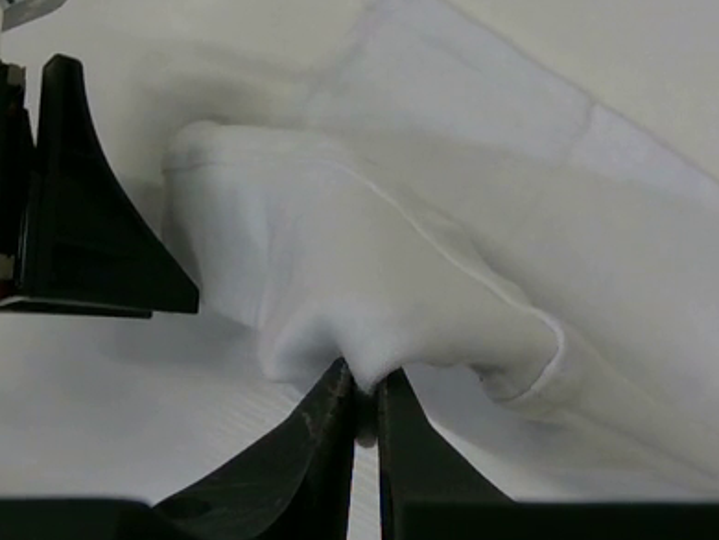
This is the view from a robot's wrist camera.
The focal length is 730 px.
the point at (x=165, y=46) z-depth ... 44cm.
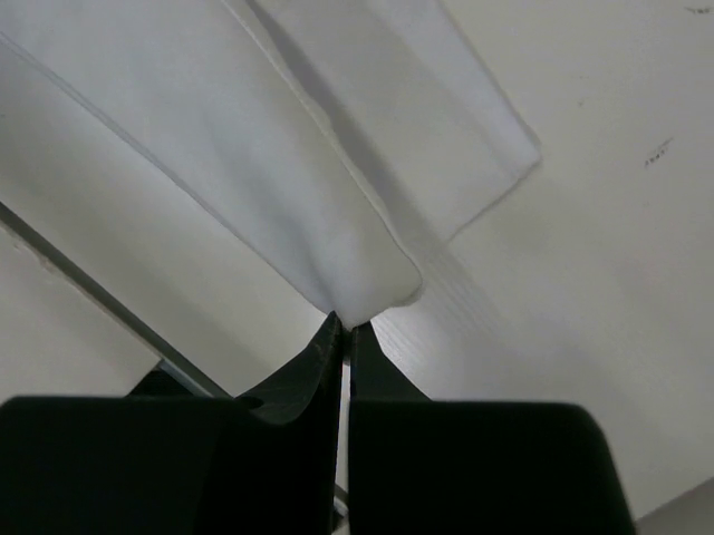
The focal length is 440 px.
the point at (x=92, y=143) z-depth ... 29cm.
